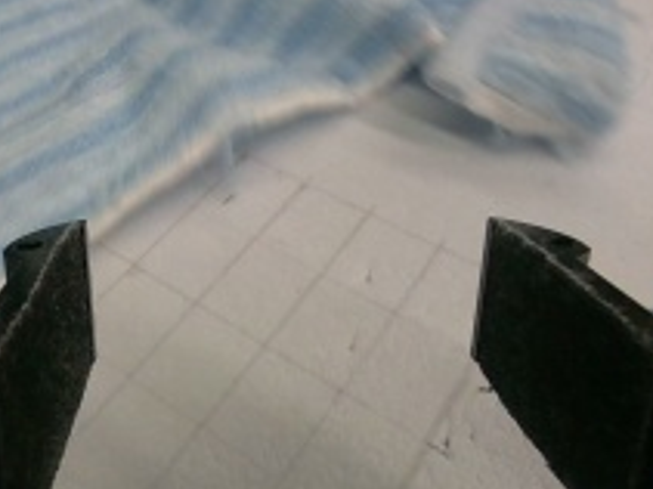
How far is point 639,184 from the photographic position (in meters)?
0.192

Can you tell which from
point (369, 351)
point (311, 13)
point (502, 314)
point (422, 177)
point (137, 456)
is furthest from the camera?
point (311, 13)

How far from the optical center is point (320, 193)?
7.09 inches

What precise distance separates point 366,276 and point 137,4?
0.451 feet

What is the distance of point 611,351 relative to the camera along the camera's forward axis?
0.078 metres

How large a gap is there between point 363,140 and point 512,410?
11.1cm

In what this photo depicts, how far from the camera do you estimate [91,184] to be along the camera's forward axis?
0.173 metres

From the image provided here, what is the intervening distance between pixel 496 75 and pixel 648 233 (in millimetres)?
67

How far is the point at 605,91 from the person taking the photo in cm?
21.8

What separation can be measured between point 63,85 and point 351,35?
0.301 feet

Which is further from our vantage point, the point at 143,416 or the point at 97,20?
the point at 97,20

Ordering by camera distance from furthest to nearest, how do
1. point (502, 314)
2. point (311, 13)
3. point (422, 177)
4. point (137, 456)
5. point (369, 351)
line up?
point (311, 13) > point (422, 177) > point (369, 351) > point (137, 456) > point (502, 314)

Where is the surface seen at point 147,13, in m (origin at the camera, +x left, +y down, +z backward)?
(0.063, -0.081, -0.227)

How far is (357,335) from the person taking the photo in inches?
6.03

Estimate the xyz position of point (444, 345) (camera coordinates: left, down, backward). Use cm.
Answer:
(-2.5, 2.2, -15.4)

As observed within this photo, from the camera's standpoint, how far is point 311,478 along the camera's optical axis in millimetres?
131

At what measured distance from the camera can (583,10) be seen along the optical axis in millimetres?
245

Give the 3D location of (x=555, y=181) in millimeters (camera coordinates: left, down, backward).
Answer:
(-59, -17, -191)

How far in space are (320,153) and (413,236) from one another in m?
0.037

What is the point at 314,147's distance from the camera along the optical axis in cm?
19.1

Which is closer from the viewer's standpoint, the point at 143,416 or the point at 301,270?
the point at 143,416

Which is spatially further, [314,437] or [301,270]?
[301,270]

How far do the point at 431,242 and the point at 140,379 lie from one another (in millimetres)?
78
